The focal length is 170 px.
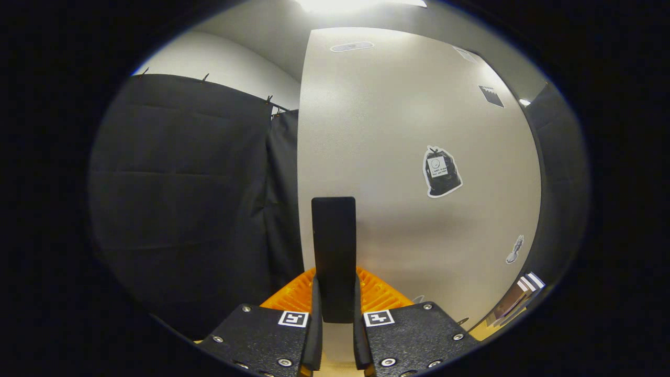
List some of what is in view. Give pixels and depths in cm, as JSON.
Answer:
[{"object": "dark upright door handle", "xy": [334, 251], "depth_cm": 11.7}]

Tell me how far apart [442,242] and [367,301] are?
0.319 feet

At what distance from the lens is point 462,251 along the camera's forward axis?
0.405ft

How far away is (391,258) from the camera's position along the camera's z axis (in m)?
0.144

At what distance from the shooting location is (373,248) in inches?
5.88

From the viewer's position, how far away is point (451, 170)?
131mm

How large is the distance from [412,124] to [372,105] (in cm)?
4.8

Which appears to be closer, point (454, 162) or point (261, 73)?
point (454, 162)

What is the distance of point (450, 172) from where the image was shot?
131 mm

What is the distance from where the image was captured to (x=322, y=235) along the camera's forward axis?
0.389ft

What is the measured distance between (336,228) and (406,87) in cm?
18.2

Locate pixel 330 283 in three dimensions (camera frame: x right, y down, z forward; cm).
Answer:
(-0.4, 8.2, 11.5)

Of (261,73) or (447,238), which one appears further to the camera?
(261,73)

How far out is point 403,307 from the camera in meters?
0.061

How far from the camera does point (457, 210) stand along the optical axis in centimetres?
12.9

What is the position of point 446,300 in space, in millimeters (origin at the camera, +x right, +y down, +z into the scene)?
(131, 144, 125)

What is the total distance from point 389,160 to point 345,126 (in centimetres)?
6.2

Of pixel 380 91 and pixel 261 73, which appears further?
pixel 261 73
